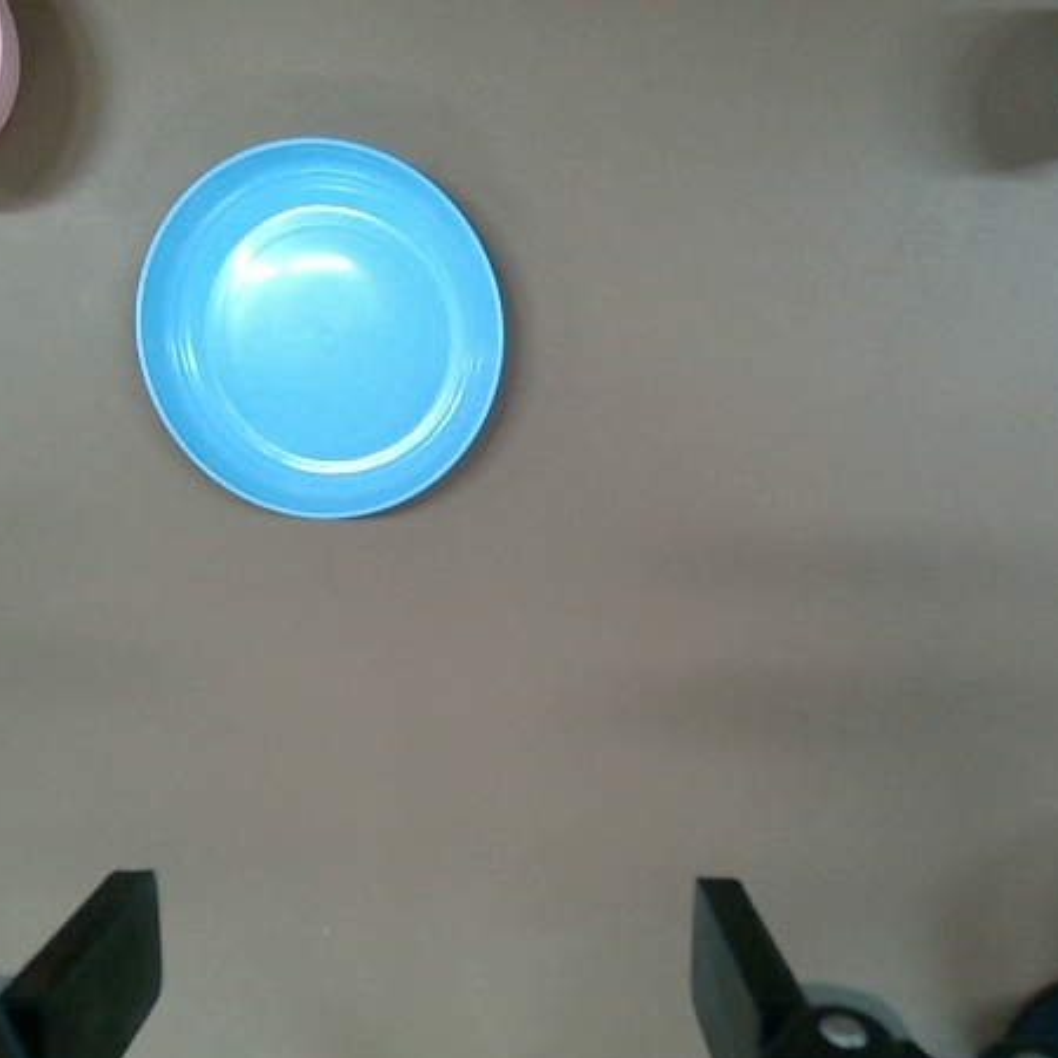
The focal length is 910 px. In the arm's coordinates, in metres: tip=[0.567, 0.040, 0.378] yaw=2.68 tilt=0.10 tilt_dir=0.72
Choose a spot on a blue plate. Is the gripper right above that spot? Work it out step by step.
Blue plate: at (318, 316)
Where the gripper would land: (495, 533)
Gap right in the picture ~ -0.098 m
Gap up in the picture ~ 0.125 m
Picture right, in the arm's axes = (cos(yaw), sin(yaw)) = (cos(2.68), sin(2.68)) = (-0.895, 0.445)
Picture up, in the arm's axes = (-sin(yaw), cos(yaw)) = (-0.445, -0.895)
Move = gap right * picture right + gap up * picture up = -0.098 * (-0.895, 0.445) + 0.125 * (-0.445, -0.895) = (0.032, -0.155) m
New position = tip + move = (0.567, 0.040) + (0.032, -0.155) = (0.599, -0.115) m
Distance to move = sqrt(0.032**2 + (-0.155)**2) = 0.158 m
Lined up (within 0.02 m)? 0.158 >= 0.02, so no
